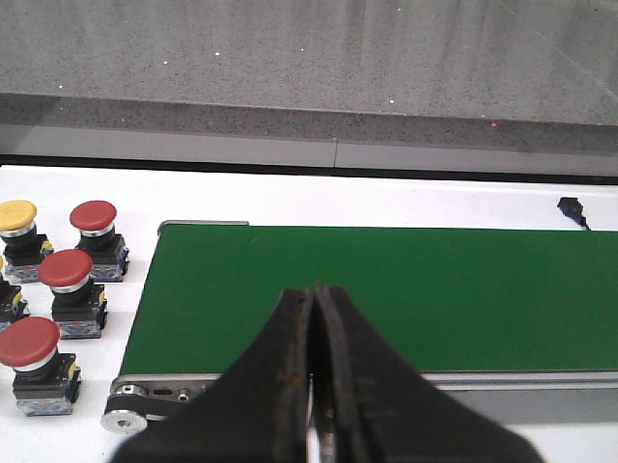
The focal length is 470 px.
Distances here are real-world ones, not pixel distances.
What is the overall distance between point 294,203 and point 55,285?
11.11 inches

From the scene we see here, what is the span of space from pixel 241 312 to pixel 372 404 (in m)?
0.30

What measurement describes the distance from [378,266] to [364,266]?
1.2 centimetres

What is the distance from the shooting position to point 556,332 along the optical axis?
357mm

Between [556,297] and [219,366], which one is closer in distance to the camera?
[219,366]

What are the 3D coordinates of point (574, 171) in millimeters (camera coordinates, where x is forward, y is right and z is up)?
(639, 353, 52)

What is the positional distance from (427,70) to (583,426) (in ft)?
1.58

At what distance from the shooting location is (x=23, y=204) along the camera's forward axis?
0.42 m

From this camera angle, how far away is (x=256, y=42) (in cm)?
71.8

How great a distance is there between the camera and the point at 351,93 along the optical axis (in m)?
0.60

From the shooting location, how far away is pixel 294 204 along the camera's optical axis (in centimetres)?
57.0

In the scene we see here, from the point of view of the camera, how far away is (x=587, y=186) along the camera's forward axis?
0.64m

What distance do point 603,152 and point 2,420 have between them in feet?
2.29

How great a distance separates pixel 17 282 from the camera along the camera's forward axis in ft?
1.45

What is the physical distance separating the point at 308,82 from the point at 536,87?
12.52 inches

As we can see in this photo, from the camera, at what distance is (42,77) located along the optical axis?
56.6cm

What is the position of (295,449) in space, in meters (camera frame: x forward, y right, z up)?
(0.062, -0.002, -0.031)

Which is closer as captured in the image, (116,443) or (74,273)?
(116,443)

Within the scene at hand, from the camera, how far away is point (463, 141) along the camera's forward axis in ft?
1.95

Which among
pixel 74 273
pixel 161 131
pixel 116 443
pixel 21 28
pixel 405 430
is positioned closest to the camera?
pixel 405 430

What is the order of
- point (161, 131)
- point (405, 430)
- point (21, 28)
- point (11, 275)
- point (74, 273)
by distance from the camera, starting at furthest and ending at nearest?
1. point (21, 28)
2. point (161, 131)
3. point (11, 275)
4. point (74, 273)
5. point (405, 430)

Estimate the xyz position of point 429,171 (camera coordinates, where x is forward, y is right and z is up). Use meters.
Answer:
(0.631, 0.159, 0.052)

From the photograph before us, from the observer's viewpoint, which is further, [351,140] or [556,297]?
[351,140]
